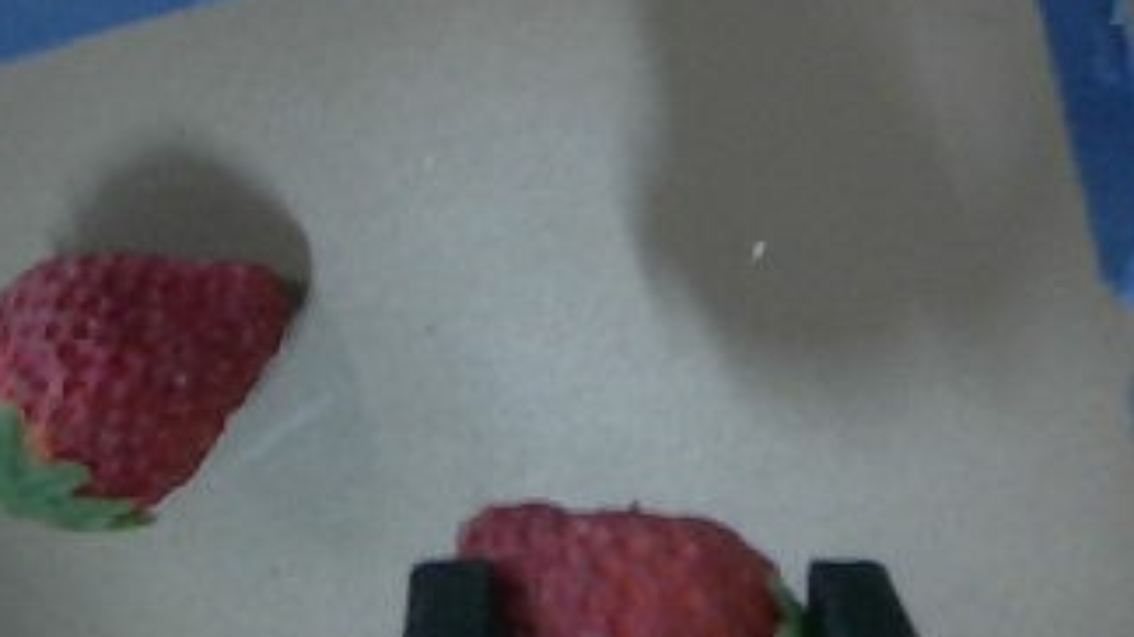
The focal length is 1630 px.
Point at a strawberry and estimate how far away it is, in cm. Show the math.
Position in the image: (106, 372)
Endpoints: (11, 512), (180, 259)
Size in the image = √((180 - 11)² + (512 - 259)²) = 304 px
Actual size ≈ 3.4 cm
Distance = focal length × actual size / size in the image = 1630 × 3.4 / 304 = 18.2 cm
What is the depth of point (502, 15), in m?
0.188
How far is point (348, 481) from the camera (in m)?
0.207
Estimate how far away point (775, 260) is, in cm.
18.7
